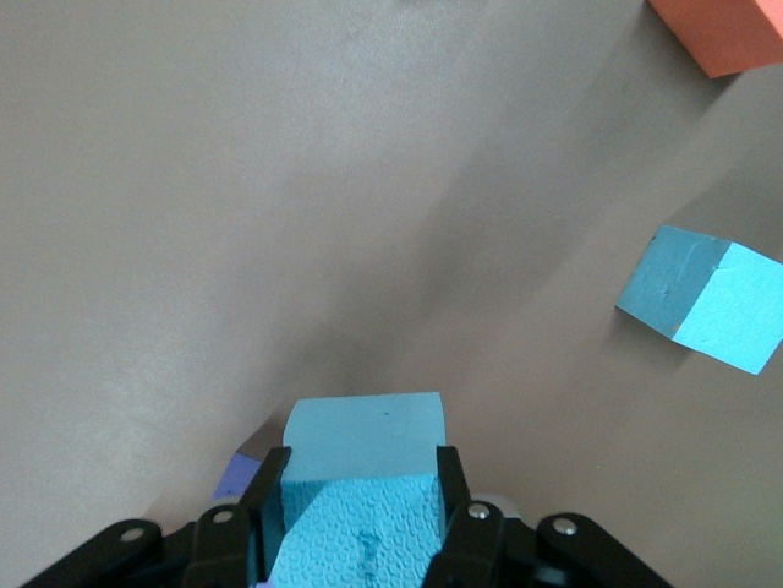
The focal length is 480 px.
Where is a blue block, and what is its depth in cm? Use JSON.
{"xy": [705, 290], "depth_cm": 24.4}
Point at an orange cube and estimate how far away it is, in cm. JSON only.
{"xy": [729, 36], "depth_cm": 23.2}
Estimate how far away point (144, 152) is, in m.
0.268
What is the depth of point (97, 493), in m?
0.336
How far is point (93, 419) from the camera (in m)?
0.318
